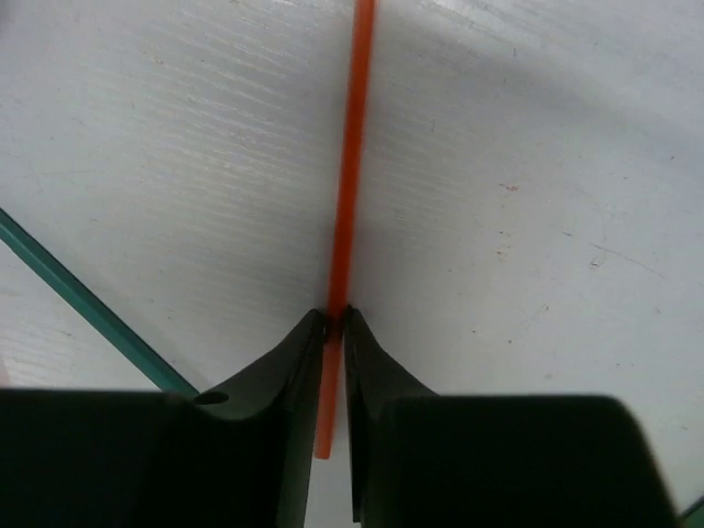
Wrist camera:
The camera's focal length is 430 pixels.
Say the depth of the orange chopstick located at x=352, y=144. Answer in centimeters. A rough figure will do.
12 cm.
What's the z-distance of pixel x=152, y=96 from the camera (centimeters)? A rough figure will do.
11 cm.
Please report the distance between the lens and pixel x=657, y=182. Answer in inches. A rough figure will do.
5 in.
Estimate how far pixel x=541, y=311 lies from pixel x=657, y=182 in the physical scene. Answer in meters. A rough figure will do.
0.05 m.
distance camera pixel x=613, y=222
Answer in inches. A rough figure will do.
5 in.
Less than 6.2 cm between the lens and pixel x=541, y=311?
No.
